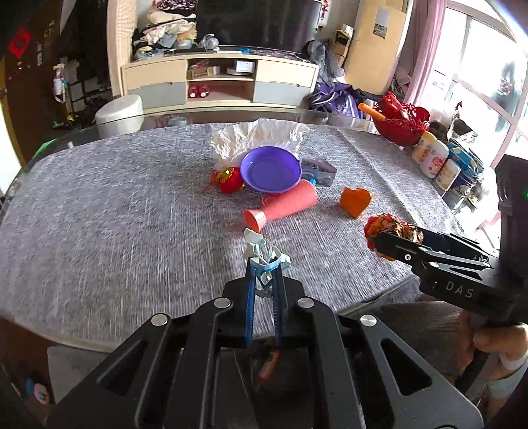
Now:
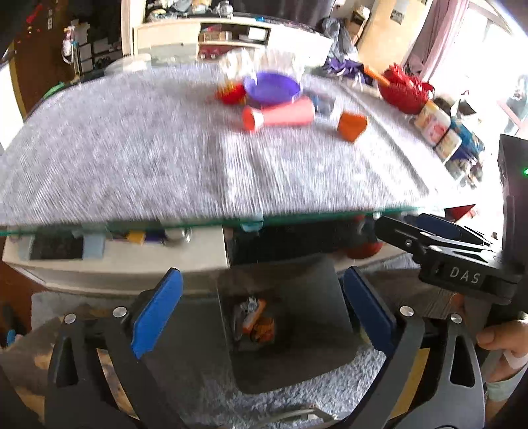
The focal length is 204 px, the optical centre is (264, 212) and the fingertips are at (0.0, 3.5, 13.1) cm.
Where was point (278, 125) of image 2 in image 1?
[281, 217]
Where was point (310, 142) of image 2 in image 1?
[314, 231]
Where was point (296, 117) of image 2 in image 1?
[299, 205]
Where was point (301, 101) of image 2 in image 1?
[302, 182]
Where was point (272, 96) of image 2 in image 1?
[272, 186]
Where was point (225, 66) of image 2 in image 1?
[218, 147]
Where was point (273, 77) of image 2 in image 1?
[270, 154]
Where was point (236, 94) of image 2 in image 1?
[234, 183]
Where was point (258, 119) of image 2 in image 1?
[260, 221]
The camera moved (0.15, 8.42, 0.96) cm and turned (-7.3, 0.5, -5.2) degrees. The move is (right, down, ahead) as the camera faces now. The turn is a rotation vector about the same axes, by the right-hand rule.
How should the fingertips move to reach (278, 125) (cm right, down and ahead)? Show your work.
Same point in image 1: (281, 217)
Lens distortion: too large to triangulate
Depth ≈ 24.4 cm
Right of the camera ≈ 1.7 cm
Down from the camera ≈ -11.2 cm
From the fingertips = (right, down, depth) - fingertips = (1.7, -11.2, 24.4) - (0.0, 3.5, 13.1) = (1.7, -14.7, 11.3) cm
If I closed now, would that point be between the fingertips? no
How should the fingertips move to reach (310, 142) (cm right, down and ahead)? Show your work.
Same point in image 1: (314, 231)
Lens distortion: too large to triangulate
Depth ≈ 23.7 cm
Right of the camera ≈ 5.7 cm
Down from the camera ≈ -8.7 cm
From the fingertips = (right, down, depth) - fingertips = (5.7, -8.7, 23.7) - (0.0, 3.5, 13.1) = (5.7, -12.2, 10.6) cm
If I closed now, would that point be between the fingertips? no
